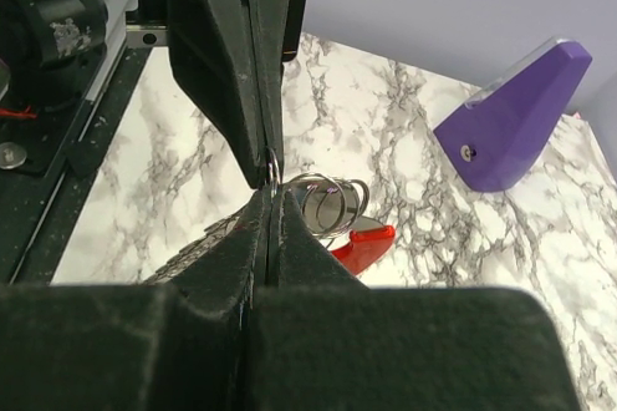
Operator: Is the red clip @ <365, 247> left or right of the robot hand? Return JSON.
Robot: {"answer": "right"}
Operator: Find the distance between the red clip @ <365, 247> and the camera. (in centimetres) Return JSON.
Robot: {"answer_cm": 21.1}
